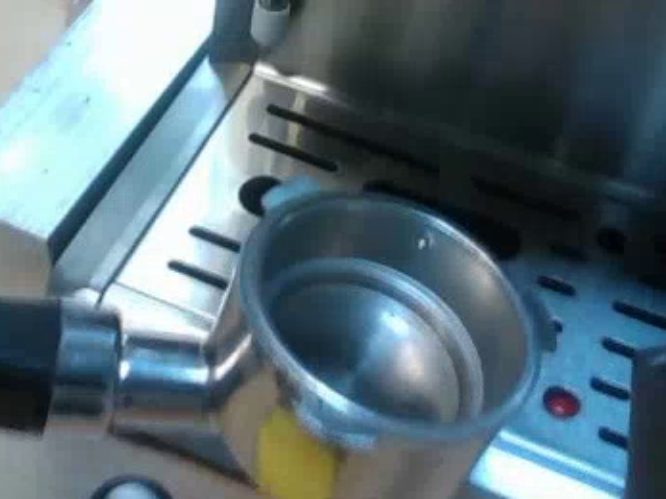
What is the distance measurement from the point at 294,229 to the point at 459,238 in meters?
0.034

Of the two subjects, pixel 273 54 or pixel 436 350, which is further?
pixel 273 54

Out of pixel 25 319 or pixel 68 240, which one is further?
pixel 68 240

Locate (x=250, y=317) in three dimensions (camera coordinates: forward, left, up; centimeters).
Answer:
(21.2, 1.5, -1.2)

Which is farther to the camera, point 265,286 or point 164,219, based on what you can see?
point 164,219

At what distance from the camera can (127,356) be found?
8.86 inches

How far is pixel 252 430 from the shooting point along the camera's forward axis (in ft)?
0.723

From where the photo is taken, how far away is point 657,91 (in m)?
0.384

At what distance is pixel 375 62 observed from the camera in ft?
1.366

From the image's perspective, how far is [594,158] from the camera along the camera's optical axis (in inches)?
16.21

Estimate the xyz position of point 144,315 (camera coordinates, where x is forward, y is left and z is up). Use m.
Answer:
(0.361, 0.058, -0.021)

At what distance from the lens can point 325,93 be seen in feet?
1.414

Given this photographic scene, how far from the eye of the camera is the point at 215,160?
405 millimetres

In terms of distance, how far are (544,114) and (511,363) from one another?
19.2 cm

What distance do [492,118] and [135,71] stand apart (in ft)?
0.441

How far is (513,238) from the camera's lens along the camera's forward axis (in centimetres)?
39.6

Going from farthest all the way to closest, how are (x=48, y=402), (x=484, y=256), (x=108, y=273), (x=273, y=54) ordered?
1. (x=273, y=54)
2. (x=108, y=273)
3. (x=484, y=256)
4. (x=48, y=402)

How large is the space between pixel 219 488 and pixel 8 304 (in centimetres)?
18.3

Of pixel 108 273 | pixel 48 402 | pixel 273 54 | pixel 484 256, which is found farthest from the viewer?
pixel 273 54

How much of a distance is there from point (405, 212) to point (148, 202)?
168mm

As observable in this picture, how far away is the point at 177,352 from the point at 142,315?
0.133 metres

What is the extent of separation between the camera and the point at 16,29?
52.6 cm

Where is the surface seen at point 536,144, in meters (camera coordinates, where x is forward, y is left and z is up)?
(0.417, -0.071, 0.037)
